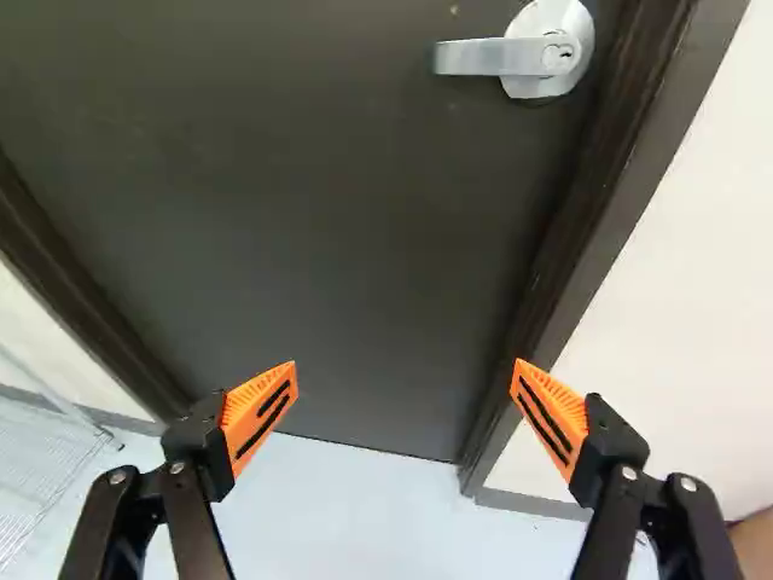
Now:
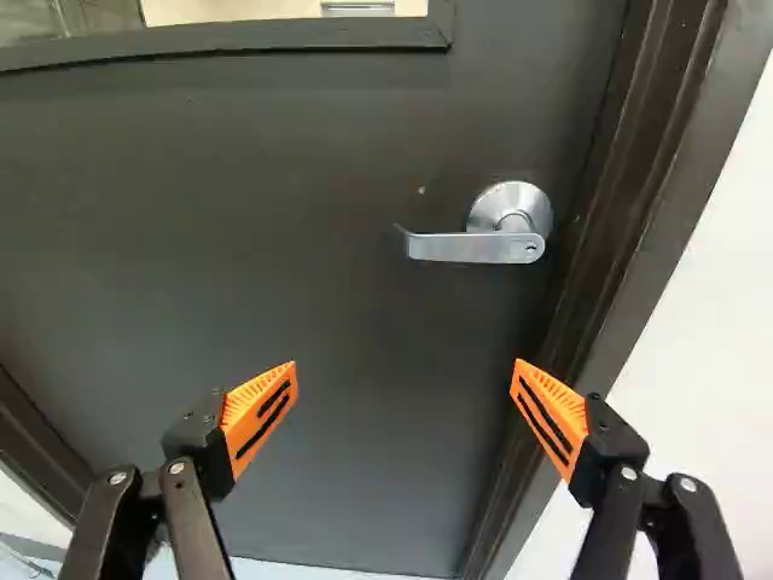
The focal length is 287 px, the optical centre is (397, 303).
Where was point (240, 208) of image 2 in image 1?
[268, 14]
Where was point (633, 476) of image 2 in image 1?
on the gripper
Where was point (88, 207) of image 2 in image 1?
[122, 25]
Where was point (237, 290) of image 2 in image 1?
[265, 124]
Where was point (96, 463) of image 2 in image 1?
[144, 328]
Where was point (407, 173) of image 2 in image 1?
out of view
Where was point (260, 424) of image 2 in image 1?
on the gripper
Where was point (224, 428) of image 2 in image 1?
on the gripper
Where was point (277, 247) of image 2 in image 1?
[304, 65]
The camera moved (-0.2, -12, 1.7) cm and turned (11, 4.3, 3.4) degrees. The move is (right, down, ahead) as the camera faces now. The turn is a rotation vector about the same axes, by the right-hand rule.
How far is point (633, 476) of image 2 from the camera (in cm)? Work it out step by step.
In image 1: it moves with the camera, so can't triangulate
Depth: about 10.1 cm
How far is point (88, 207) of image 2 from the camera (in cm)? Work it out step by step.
In image 1: (122, 25)
Lens distortion: too large to triangulate
Depth: about 30.5 cm
